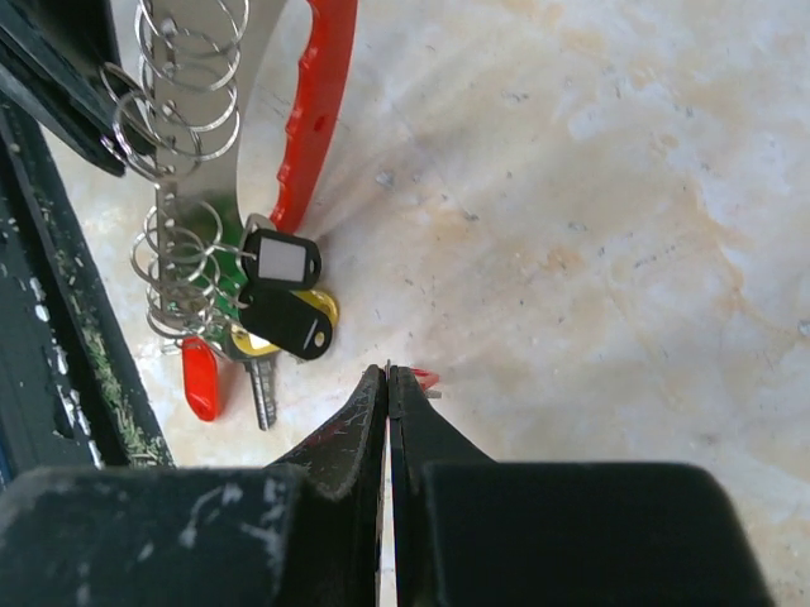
(1) What distance separates the red handle at (324, 60) from the black tag at (276, 316)? Roughly is fine.
Solution: The distance of the red handle at (324, 60) from the black tag at (276, 316) is about 9 cm.
(2) Which of the red handle at (324, 60) and the black tag at (276, 316) is at the greater distance from the camera?
Solution: Checking the red handle at (324, 60) against the black tag at (276, 316), the farther from the camera turns out to be the black tag.
(3) Give me the width of the black tag at (276, 316), please. Roughly is fine.
Solution: In reality, the black tag at (276, 316) is 2 cm wide.
